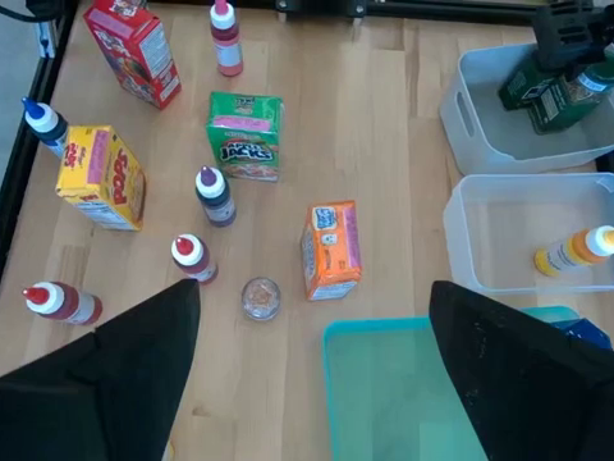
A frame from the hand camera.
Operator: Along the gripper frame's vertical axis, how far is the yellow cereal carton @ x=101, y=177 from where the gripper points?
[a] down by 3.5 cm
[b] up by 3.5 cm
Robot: [a]
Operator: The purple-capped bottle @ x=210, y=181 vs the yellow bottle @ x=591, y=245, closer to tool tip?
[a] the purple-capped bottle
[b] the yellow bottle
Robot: [a]
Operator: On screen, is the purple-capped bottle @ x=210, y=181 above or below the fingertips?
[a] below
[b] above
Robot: [b]
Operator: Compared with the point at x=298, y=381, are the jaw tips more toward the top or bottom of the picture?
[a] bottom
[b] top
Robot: [b]
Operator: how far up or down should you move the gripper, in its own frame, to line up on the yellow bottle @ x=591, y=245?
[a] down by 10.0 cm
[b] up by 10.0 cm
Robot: [a]
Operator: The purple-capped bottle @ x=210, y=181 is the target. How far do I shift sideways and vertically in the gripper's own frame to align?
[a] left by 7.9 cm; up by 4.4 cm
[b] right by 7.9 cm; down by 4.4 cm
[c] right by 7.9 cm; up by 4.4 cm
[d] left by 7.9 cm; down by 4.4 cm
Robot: [d]
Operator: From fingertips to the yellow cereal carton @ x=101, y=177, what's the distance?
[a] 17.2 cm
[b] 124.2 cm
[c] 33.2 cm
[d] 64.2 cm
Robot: [c]
